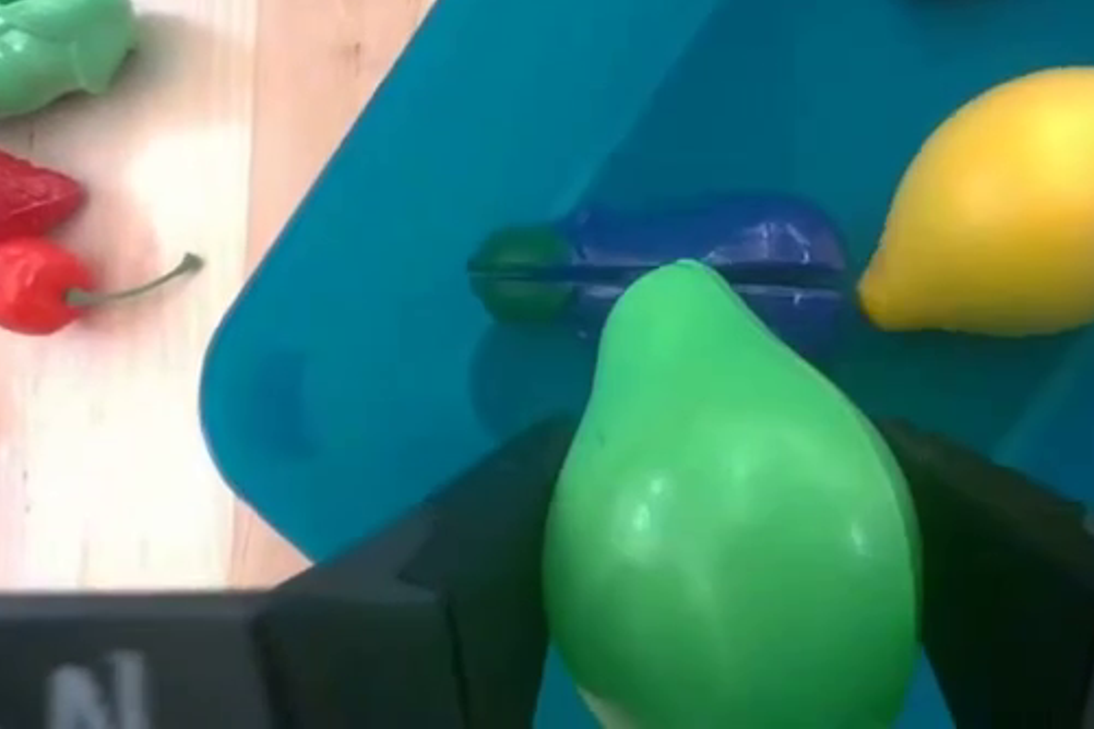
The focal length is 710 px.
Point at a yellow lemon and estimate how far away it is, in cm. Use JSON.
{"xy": [1051, 197], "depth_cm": 11.1}
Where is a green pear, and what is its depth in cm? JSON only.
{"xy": [732, 531], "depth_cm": 7.1}
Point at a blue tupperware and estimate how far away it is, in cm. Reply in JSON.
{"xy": [625, 73], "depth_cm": 15.2}
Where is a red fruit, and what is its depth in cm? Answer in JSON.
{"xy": [9, 197], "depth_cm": 18.2}
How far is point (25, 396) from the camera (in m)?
0.20
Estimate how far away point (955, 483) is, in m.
0.08
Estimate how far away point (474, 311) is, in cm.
15.5
